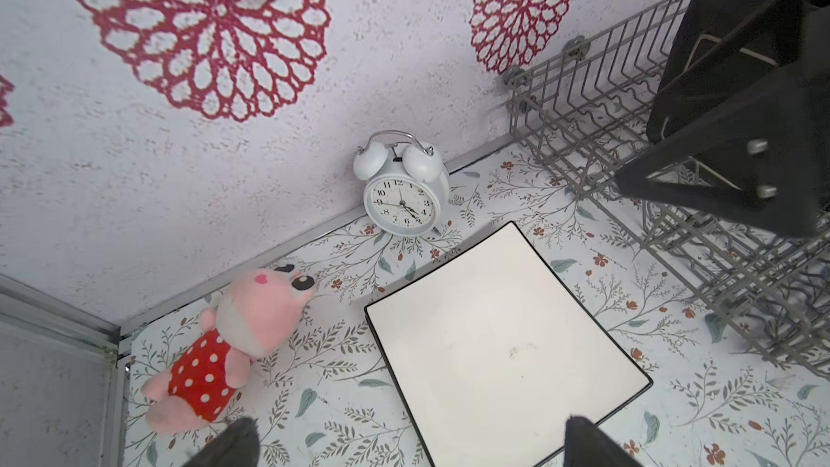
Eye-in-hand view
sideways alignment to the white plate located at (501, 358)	9.9 cm to the right
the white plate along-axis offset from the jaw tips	20.5 cm
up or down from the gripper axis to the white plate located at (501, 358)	down
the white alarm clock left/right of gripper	left
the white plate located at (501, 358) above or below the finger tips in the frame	above
